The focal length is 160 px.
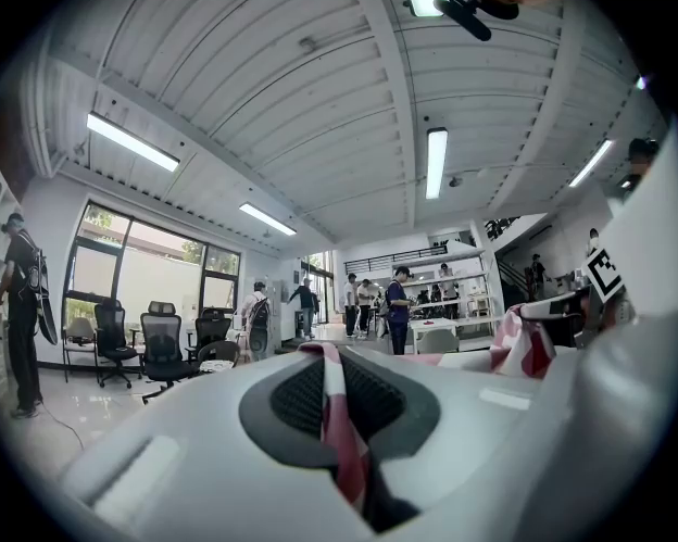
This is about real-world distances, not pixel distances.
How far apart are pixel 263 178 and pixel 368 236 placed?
2722 millimetres

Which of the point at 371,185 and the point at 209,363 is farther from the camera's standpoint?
the point at 371,185

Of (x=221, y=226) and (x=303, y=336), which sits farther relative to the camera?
(x=303, y=336)

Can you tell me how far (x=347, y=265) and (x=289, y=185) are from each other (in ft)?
12.546

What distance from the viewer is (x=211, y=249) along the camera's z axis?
10.382ft

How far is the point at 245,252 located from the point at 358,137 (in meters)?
3.636

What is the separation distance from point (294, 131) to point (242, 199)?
1528 mm

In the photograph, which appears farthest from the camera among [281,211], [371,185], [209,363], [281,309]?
[281,309]

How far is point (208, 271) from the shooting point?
305.1 cm

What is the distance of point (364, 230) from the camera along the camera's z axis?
3.931 m

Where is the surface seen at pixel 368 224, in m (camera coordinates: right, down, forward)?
(0.683, -1.066, 3.613)

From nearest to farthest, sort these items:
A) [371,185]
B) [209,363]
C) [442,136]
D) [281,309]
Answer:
[442,136] < [209,363] < [371,185] < [281,309]

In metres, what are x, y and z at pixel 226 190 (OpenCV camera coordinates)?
(-1.764, -1.266, 2.100)

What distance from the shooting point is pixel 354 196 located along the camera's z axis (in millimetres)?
2599

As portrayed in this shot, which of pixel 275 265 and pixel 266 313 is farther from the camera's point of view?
pixel 275 265

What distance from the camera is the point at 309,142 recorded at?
1.567 metres

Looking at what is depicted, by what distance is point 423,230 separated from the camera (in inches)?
135.90

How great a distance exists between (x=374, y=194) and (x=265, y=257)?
11.228 feet

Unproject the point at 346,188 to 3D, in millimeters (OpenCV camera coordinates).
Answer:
(116, -1307, 2412)

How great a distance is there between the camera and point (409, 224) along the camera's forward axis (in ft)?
11.483

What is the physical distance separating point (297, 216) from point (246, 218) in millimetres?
1149

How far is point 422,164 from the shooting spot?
1.893 metres

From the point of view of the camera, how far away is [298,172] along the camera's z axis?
2.004m
